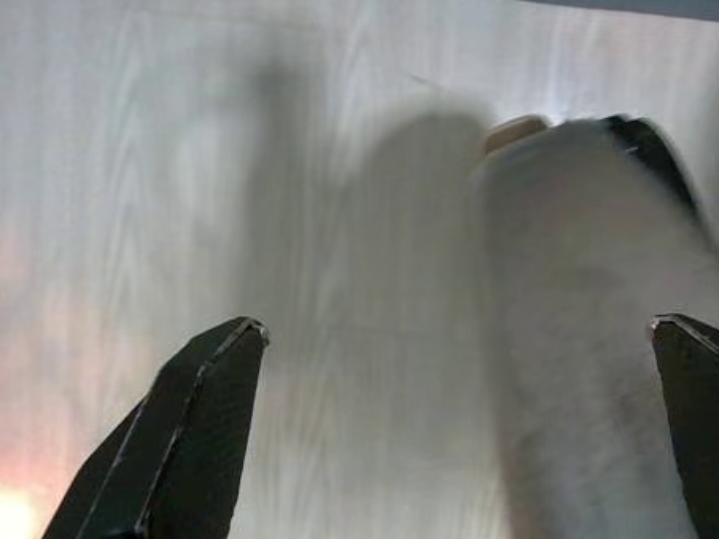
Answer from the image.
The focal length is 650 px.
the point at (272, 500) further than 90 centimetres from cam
no
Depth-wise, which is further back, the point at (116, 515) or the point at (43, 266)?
the point at (43, 266)
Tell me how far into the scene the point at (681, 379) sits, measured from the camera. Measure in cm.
9.8 centimetres
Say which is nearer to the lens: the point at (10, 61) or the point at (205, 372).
the point at (205, 372)
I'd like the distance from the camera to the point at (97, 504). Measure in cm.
7.1 centimetres
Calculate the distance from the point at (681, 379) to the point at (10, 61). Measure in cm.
59.6 centimetres
